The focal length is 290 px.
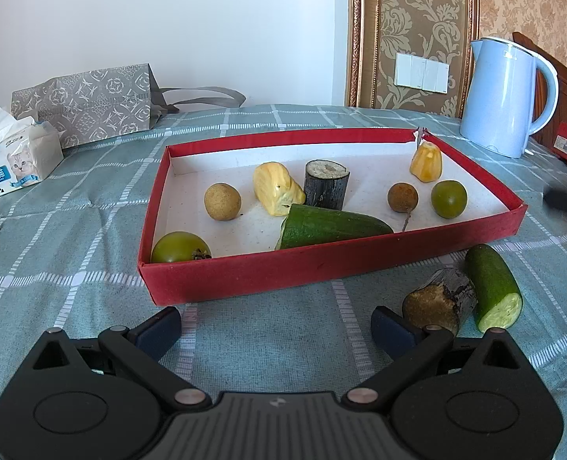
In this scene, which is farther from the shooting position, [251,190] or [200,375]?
[251,190]

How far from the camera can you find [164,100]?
0.529 meters

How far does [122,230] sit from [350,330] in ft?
0.631

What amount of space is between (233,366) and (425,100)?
81.6 cm

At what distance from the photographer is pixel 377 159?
13.18 inches

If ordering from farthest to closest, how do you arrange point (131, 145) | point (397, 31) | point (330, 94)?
point (330, 94) > point (397, 31) > point (131, 145)

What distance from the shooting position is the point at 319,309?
0.165 metres

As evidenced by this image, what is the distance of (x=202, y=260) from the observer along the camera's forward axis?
0.143 metres

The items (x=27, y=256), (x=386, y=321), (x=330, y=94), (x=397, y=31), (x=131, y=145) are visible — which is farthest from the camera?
(x=330, y=94)

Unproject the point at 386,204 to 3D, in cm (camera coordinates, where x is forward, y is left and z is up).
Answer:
(25.8, -9.4, 2.4)

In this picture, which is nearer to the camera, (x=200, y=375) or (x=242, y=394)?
(x=242, y=394)

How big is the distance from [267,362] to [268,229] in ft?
0.352

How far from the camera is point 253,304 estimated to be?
16.6cm

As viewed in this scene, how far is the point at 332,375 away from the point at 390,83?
73.6cm

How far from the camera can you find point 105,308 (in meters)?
0.153

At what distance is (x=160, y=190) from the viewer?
0.752 feet

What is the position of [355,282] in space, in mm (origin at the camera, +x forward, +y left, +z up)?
(181, -46, -33)

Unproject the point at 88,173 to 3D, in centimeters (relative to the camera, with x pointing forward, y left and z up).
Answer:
(32.4, 25.9, 7.8)

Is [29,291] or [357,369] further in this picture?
[29,291]

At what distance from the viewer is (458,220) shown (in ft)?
0.778

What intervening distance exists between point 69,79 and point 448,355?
0.581m

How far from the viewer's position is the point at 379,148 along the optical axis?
34.4 centimetres

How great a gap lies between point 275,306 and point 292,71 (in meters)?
0.702
